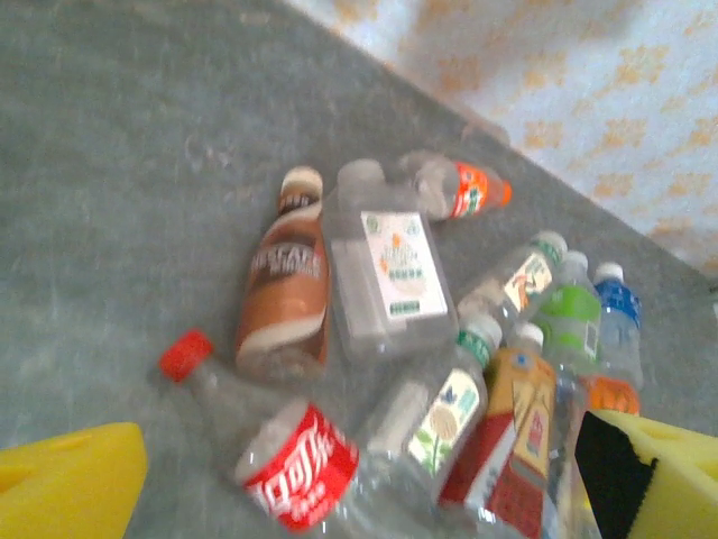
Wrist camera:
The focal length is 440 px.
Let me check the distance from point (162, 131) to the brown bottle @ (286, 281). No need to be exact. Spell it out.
six inches
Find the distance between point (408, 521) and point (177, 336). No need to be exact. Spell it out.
eight inches
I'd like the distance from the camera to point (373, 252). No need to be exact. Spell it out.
thirteen inches
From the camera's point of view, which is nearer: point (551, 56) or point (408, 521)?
point (408, 521)
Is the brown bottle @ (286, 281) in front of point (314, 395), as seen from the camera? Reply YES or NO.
YES
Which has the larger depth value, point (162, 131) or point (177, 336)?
point (162, 131)
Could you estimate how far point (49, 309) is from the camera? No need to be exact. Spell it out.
ten inches
